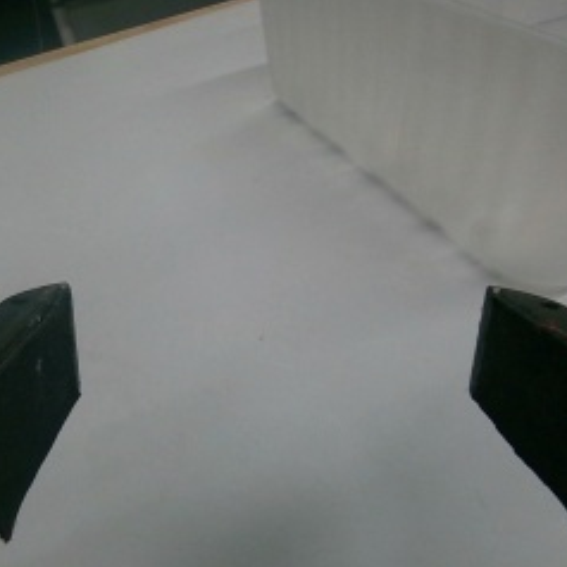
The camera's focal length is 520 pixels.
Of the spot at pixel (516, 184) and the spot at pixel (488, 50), the spot at pixel (488, 50) is higher.
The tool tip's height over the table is 0.068 meters.
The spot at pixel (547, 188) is 0.049 meters above the table.
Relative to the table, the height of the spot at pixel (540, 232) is 0.031 meters.
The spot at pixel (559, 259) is 0.021 meters above the table.
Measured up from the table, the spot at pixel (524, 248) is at 0.022 meters.
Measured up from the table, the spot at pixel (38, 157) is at 0.000 meters.
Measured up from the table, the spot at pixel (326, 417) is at 0.000 meters.
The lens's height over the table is 0.154 meters.
